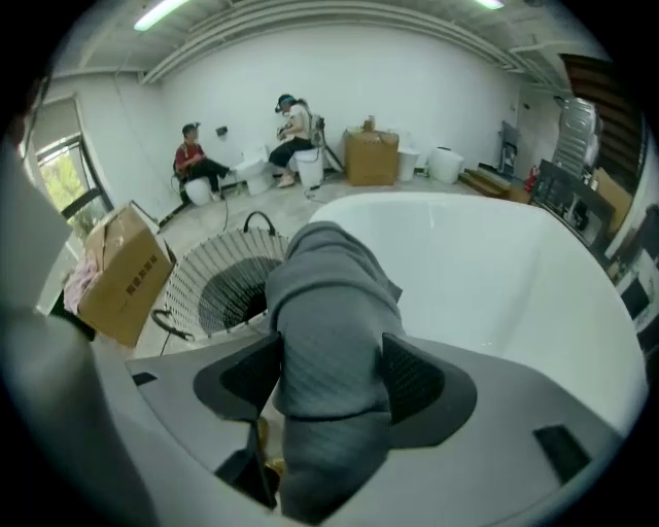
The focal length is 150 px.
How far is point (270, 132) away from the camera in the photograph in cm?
191.0

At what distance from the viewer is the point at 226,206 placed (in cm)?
182.1

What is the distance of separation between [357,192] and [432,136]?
187.9 centimetres

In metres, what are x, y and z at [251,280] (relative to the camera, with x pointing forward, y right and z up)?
(0.617, -0.331, -0.084)

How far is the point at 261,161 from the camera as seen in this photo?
1.766 meters

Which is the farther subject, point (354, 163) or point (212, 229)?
point (354, 163)

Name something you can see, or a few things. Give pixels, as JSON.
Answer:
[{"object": "grey cloth", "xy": [327, 300]}]

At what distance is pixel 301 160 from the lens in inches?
67.99

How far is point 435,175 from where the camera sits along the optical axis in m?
2.086

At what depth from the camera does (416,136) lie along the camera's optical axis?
6.262ft

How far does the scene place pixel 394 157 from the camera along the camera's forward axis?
5.205 feet

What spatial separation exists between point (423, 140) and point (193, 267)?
3197mm

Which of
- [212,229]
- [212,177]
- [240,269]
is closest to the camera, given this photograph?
[240,269]

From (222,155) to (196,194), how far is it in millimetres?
825

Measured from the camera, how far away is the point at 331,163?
2.305 m

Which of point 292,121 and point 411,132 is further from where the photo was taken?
point 411,132

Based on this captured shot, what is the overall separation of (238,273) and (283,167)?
1870 millimetres

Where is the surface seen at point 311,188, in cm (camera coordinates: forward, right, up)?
(187.5, -23.5, 91.7)
